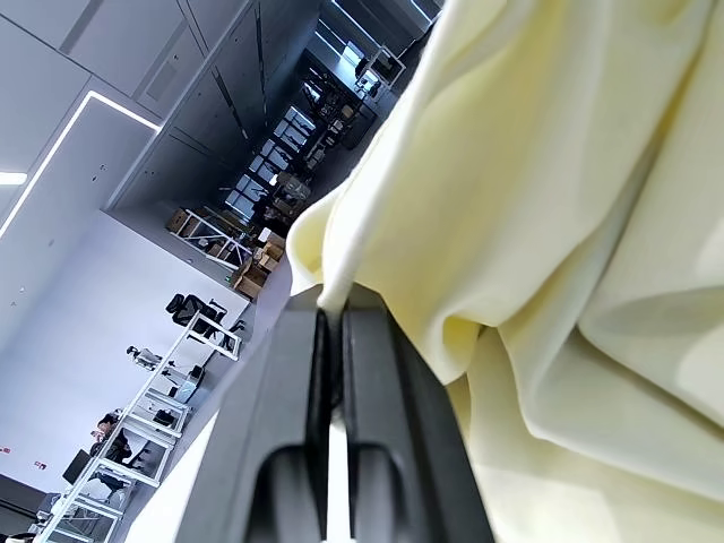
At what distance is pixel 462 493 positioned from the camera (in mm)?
56

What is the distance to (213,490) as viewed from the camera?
0.06m

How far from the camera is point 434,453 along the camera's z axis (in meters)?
0.06

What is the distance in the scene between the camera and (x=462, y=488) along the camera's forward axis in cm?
5.6

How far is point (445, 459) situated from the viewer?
0.06 metres

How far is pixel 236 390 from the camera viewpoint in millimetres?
66

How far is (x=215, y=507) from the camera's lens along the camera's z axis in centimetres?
5.5

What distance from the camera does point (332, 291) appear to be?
76mm
